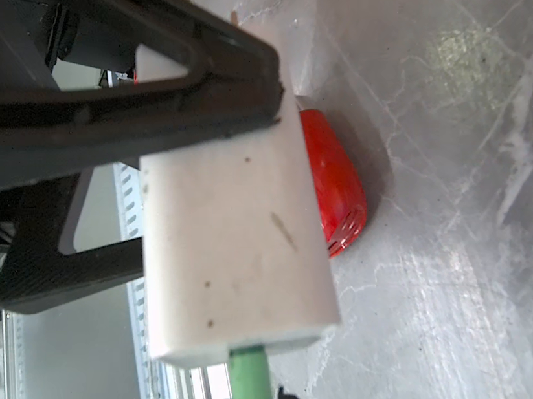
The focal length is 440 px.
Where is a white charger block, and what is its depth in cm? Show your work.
Position in the image: (237, 260)
Opposite edges: (205, 142), (247, 346)
Size in the image = √((247 - 205)² + (346 - 142)²) = 208 px
True size ≈ 3.2 cm
Distance from the camera = focal length · true size / size in the image = 440 · 3.2 / 208 = 6.8 cm
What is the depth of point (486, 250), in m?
0.16
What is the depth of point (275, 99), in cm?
7.7
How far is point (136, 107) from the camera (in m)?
0.07
